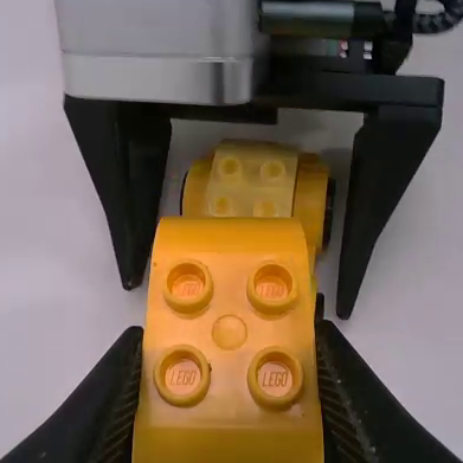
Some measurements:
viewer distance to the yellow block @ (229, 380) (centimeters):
8.2
